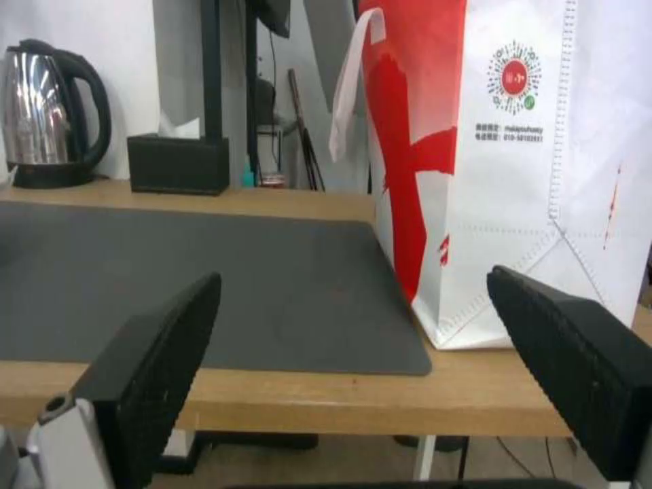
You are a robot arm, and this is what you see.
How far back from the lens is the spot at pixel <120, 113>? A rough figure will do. 84 centimeters
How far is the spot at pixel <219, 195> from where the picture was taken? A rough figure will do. 79 centimeters
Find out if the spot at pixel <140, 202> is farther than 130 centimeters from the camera No
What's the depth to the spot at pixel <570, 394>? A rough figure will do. 8 centimeters
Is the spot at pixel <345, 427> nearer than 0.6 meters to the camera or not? Yes
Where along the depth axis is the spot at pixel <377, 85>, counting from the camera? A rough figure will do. 35 centimeters
